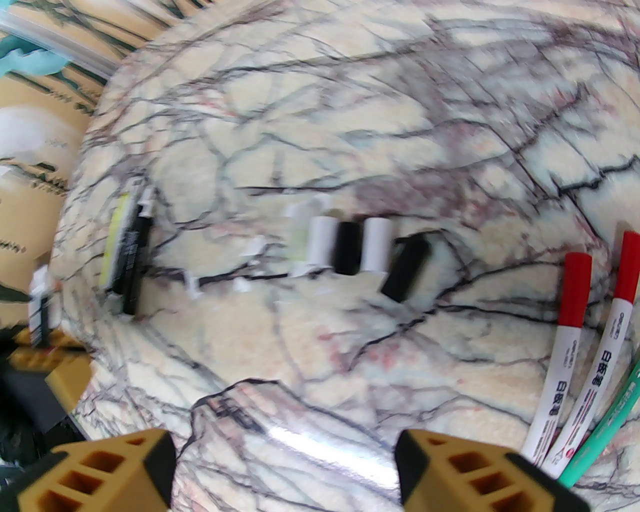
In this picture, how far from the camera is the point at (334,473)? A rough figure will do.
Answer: 18cm
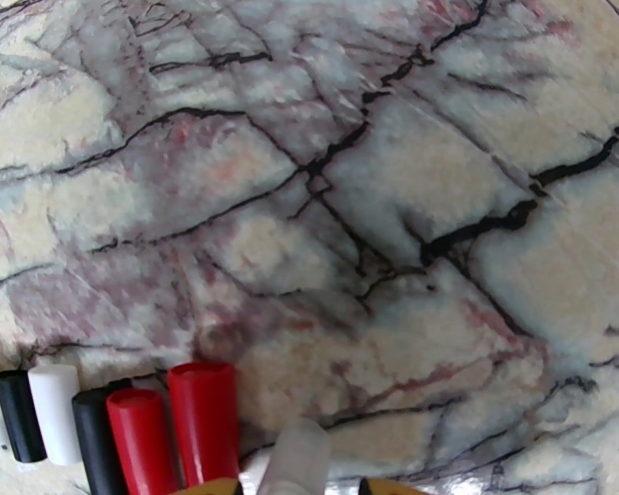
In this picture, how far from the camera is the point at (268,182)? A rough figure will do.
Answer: 12cm
